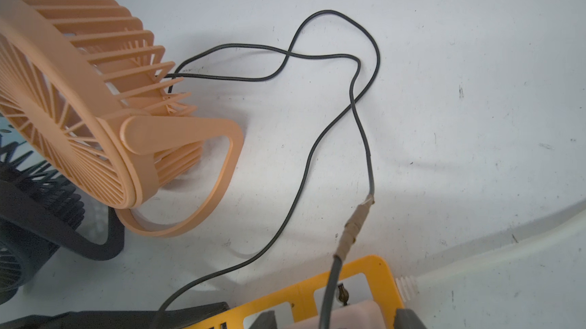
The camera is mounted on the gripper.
> Which border of the frame, right or left, lies furthest from the orange fan at (67, 100)?
A) left B) right
B
> If this shot were printed on clear film and looked at from the front, would the pale adapter at (363, 328) appear on the right or left of the orange fan at (67, 100)?
A) left B) right
B
